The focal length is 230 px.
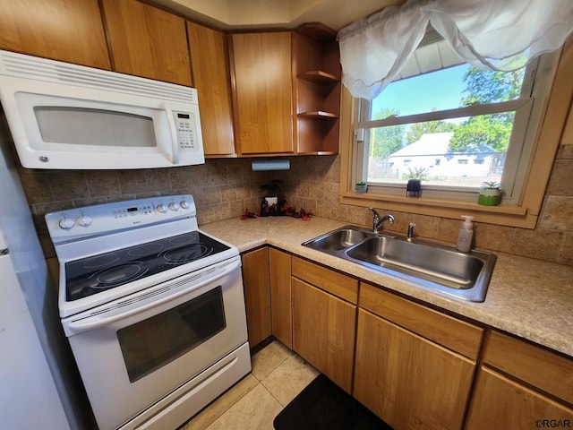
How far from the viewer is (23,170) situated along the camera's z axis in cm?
109

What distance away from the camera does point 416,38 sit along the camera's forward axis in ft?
3.62

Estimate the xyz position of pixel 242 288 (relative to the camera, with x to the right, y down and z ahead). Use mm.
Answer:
(-254, 423, 1292)

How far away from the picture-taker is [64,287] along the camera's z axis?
901 millimetres

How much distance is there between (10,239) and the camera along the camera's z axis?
0.67m

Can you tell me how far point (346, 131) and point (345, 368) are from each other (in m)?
1.47

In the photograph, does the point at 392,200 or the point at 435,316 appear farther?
the point at 392,200

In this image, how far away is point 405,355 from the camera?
95 centimetres

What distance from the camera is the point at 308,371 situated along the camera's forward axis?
4.93 ft

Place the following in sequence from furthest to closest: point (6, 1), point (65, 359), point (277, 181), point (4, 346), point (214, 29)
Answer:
point (277, 181) → point (214, 29) → point (65, 359) → point (6, 1) → point (4, 346)

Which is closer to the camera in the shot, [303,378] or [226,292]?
[226,292]

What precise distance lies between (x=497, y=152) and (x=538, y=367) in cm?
95

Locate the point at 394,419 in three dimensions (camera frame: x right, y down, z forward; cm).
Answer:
(50, 96, 106)

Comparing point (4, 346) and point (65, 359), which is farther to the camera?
point (65, 359)

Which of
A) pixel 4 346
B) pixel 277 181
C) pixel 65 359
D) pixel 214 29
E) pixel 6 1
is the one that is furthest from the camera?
pixel 277 181

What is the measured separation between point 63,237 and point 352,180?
1705mm

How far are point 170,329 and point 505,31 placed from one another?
190 cm

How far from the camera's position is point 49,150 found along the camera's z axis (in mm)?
882

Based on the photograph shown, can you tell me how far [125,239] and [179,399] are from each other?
2.92 ft

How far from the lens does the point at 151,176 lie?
1.46 meters

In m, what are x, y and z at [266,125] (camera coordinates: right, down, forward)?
(-0.13, -0.59, 1.48)

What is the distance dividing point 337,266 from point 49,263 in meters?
1.48

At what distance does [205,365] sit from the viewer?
1.21 meters
